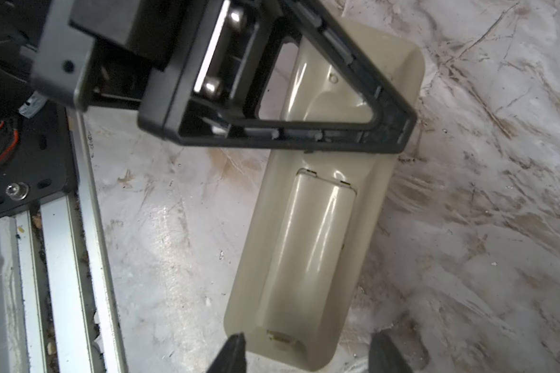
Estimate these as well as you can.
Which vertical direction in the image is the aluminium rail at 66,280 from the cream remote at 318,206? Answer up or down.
down

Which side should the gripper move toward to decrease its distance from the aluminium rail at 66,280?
left

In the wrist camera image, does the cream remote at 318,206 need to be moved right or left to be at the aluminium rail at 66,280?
left

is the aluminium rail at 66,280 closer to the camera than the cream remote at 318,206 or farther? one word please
farther

